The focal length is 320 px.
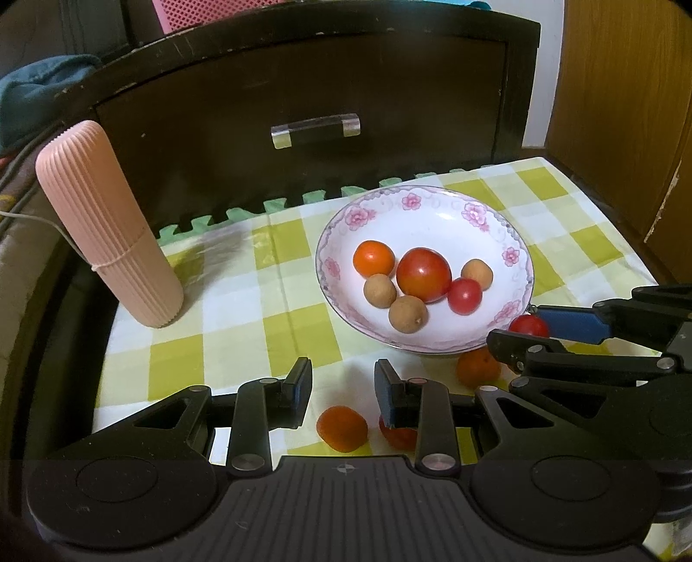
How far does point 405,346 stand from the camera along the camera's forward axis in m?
0.210

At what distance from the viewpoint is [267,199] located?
14.38 inches

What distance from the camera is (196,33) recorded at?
7.89 inches

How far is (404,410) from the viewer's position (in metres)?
0.101

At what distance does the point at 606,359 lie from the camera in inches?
3.35

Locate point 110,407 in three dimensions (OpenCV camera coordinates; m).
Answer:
(-0.205, 0.101, 0.214)

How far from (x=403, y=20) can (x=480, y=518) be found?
358mm

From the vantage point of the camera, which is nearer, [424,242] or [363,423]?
[363,423]

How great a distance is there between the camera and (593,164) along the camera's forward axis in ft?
2.048

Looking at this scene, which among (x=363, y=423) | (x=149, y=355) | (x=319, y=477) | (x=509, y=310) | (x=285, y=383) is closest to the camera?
(x=319, y=477)

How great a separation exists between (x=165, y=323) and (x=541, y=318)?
29.8 centimetres

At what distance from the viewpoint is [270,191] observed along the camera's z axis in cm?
35.8

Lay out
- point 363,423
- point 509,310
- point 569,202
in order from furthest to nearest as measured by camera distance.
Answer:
point 569,202 > point 509,310 > point 363,423

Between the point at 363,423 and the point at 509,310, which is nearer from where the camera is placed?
the point at 363,423

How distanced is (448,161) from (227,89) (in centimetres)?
27.4

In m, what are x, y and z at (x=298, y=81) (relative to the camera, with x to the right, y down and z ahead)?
(-0.046, -0.207, 0.266)

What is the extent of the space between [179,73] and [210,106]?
0.050 m

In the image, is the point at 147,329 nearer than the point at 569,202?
Yes

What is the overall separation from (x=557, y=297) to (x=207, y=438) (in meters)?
0.299

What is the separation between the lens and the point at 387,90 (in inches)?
11.42

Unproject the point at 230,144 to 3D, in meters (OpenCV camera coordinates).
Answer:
(-0.122, -0.157, 0.302)

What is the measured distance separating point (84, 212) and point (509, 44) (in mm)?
433

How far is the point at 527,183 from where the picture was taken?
351mm
